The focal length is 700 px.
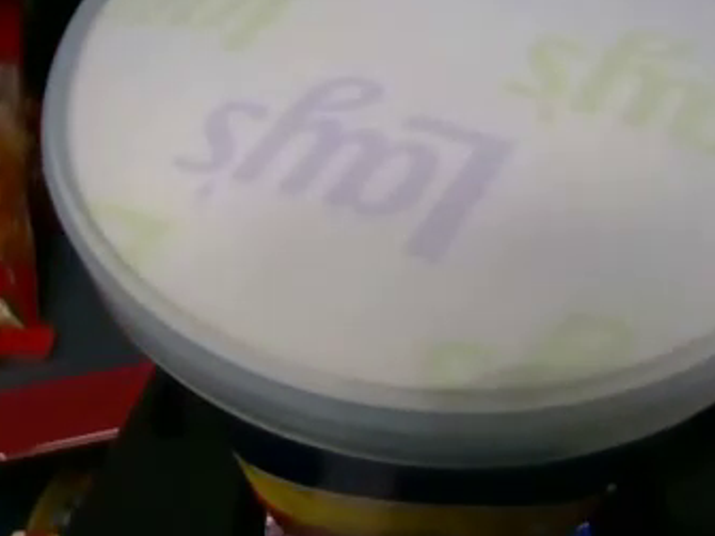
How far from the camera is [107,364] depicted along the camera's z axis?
0.376 m

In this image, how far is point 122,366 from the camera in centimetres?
37.1

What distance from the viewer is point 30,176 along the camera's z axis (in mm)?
471

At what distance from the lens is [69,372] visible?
0.379 m

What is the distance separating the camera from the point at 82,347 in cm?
39.2

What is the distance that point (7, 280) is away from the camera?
410mm

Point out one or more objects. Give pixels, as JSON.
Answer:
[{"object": "chip can", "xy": [449, 159]}]

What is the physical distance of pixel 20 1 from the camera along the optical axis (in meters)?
0.496

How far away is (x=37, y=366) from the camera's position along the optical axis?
1.270 ft
